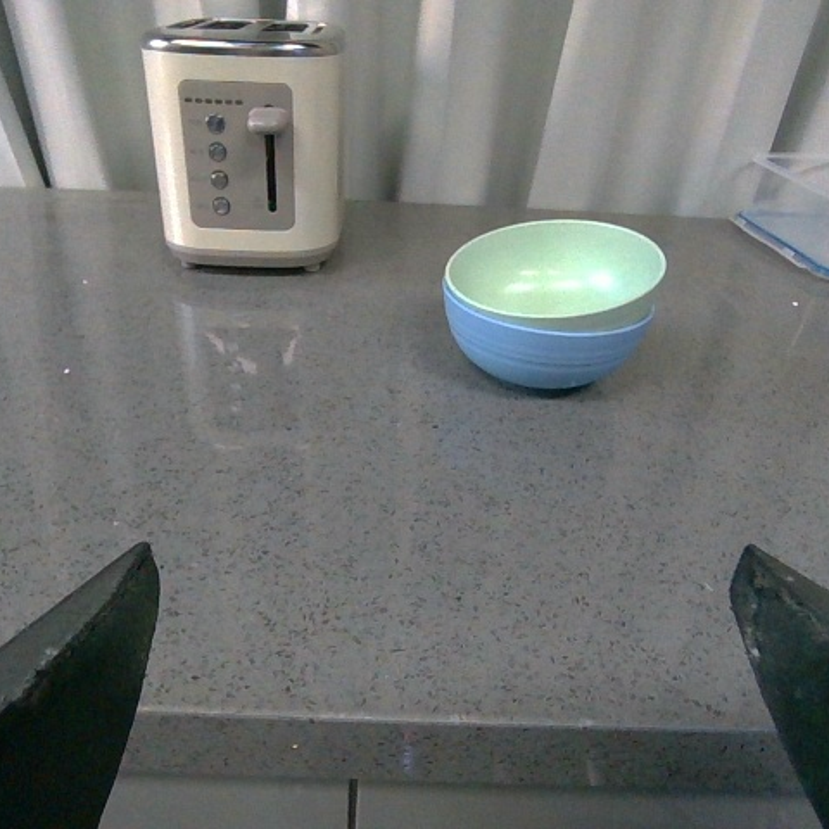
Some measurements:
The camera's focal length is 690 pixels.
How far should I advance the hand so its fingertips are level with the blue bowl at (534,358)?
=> 29.4 centimeters
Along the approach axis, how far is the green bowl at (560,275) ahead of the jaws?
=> 39.7 centimeters
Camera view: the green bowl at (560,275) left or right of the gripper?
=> Right
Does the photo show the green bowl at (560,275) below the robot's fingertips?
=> No
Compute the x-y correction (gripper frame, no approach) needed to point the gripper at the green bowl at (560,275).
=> 12.3 centimeters right, then 8.3 centimeters down
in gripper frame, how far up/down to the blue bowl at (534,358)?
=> 10.0 centimeters down
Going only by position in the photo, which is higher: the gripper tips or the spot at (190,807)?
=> The gripper tips
